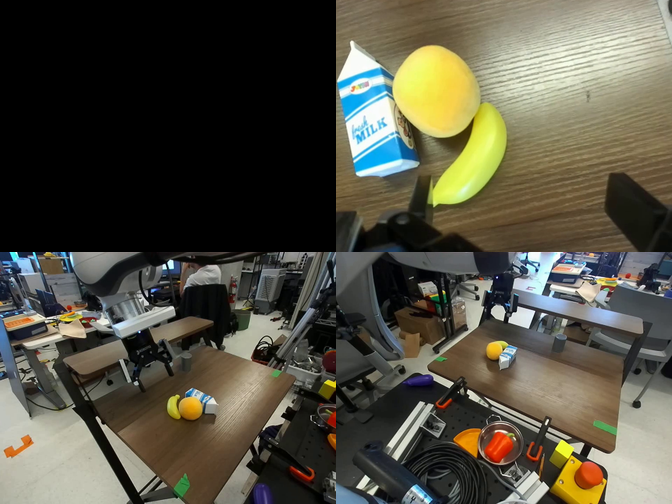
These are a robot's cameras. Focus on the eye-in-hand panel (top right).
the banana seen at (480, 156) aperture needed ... 3 centimetres
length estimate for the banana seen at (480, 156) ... 8 centimetres
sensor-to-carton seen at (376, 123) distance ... 24 centimetres
